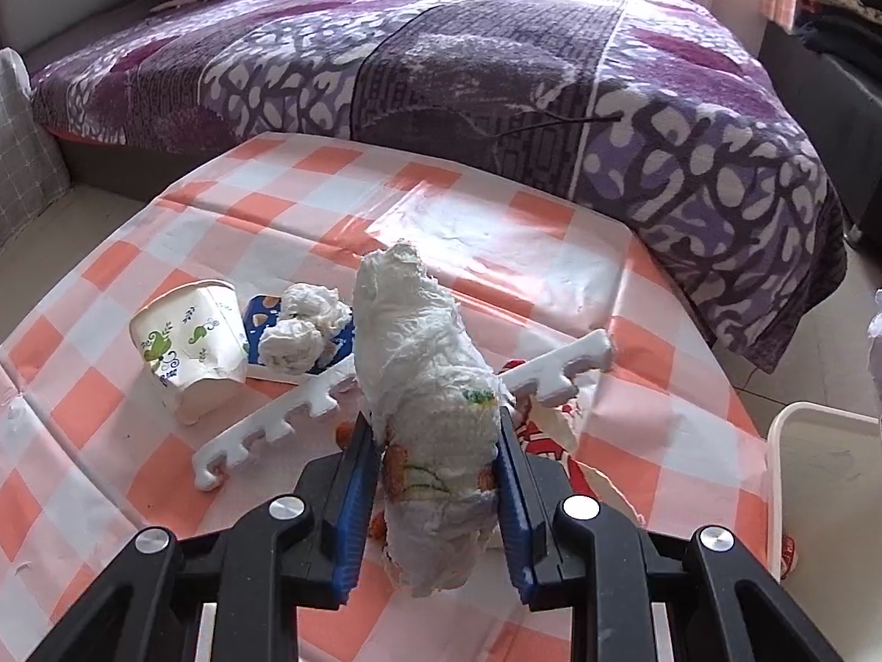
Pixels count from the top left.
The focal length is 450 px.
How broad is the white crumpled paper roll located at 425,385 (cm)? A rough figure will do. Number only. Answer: 3
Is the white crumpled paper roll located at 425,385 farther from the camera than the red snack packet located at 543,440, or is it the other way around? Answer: red snack packet
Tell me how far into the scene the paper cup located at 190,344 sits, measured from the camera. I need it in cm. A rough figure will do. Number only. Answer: 25
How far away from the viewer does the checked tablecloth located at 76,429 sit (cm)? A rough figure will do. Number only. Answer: 24
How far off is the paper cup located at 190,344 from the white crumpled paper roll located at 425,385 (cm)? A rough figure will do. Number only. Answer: 21
